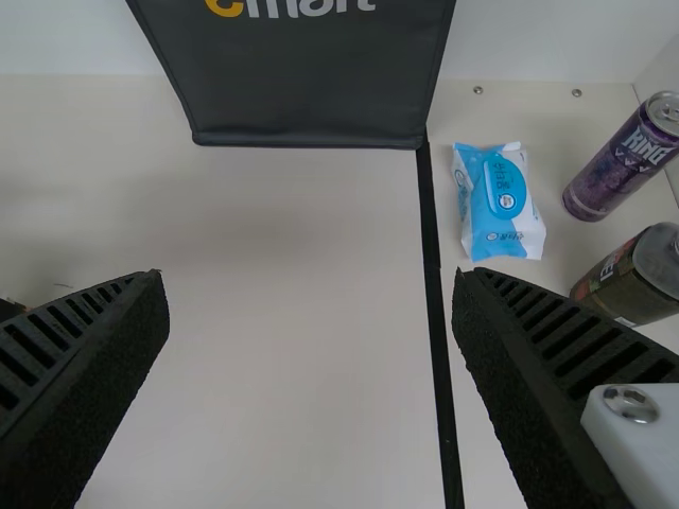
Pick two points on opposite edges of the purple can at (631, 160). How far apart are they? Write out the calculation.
Real span ~ 5.3 cm
Opposite edges: (610, 140), (650, 177)
Apparent span = sqrt((650 - 610)**2 + (177 - 140)**2) = 54 px
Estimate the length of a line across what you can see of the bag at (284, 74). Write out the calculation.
Real span ~ 28.7 cm
Opposite edges: (168, 74), (436, 74)
Apparent span = 436 - 168 = 268 px
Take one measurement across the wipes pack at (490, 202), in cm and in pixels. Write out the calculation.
Real span ~ 7.7 cm
Opposite edges: (459, 206), (530, 197)
Apparent span = sqrt((530 - 459)**2 + (206 - 197)**2) = 72 px
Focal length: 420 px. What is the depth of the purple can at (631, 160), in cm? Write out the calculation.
Distance = focal length * real span / apparent span = 420 * 5.3 / 54 = 41.2 cm
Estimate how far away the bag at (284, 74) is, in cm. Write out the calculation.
Distance = focal length * real span / apparent span = 420 * 28.7 / 268 = 45.0 cm
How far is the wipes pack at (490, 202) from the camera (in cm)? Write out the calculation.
Distance = focal length * real span / apparent span = 420 * 7.7 / 72 = 44.9 cm
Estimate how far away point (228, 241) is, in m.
0.483
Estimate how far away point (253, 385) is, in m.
0.417
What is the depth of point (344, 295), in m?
0.458
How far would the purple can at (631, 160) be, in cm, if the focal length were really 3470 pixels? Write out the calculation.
Distance = focal length * real span / apparent span = 3470 * 5.3 / 54 = 340.6 cm
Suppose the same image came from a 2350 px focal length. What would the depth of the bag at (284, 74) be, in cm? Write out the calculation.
Distance = focal length * real span / apparent span = 2350 * 28.7 / 268 = 251.7 cm
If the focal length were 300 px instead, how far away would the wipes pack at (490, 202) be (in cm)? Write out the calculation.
Distance = focal length * real span / apparent span = 300 * 7.7 / 72 = 32.1 cm
